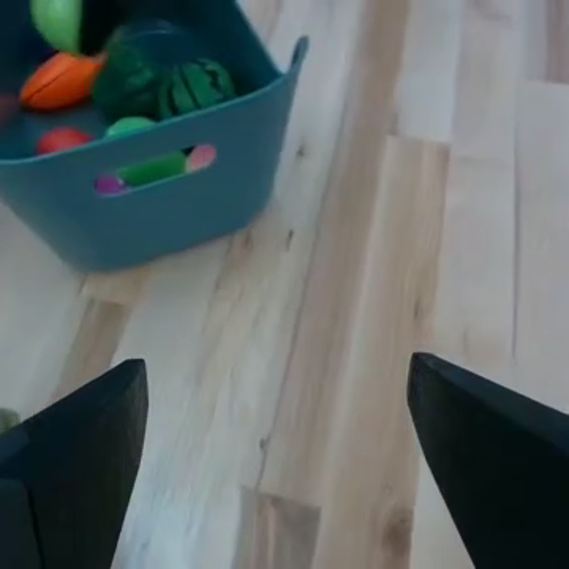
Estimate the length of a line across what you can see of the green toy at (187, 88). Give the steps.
Physical span ≈ 4.9 cm
Edges: (159, 98), (229, 74)
Apparent span = √((229 - 159)² + (98 - 74)²) = 74 px
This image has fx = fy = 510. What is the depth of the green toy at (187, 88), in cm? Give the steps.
Distance from the camera = focal length · physical span / apparent span = 510 · 4.9 / 74 = 33.8 cm
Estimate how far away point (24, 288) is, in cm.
32.9
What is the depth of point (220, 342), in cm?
30.1
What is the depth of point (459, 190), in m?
0.34
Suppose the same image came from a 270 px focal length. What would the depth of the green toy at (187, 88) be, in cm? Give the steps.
Distance from the camera = focal length · physical span / apparent span = 270 · 4.9 / 74 = 17.9 cm
